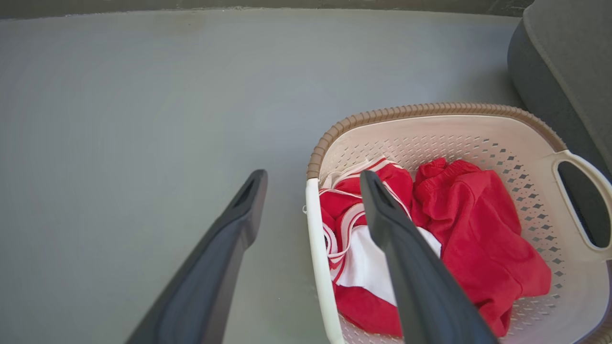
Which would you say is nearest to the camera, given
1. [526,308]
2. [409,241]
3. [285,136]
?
[409,241]

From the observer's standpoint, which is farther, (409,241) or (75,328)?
(75,328)

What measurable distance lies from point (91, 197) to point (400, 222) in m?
0.382

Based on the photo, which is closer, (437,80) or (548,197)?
(548,197)

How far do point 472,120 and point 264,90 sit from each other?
28.5 cm

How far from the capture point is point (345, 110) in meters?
0.373

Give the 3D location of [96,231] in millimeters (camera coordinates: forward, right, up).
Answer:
(282, -260, -85)

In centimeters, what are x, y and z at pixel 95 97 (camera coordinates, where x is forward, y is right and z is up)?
(34.6, -32.1, 10.3)

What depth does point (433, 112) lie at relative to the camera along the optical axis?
0.237 m

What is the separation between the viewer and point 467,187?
0.252m

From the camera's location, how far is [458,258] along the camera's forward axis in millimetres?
237

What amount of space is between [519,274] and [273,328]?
10.13 inches

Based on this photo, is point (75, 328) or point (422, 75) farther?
point (422, 75)

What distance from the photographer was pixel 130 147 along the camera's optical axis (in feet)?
1.070

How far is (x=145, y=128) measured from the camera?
0.338 meters

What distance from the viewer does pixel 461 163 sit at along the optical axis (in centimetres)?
28.5

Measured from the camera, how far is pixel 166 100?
35.6cm

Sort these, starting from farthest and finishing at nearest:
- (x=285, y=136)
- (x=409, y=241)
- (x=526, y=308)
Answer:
(x=285, y=136) > (x=526, y=308) > (x=409, y=241)

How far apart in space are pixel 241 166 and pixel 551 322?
377 millimetres

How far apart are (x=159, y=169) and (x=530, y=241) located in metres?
0.469

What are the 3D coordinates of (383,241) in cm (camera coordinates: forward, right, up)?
(8.1, 2.8, -2.7)

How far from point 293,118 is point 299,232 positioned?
0.172m

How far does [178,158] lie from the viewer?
1.078 ft
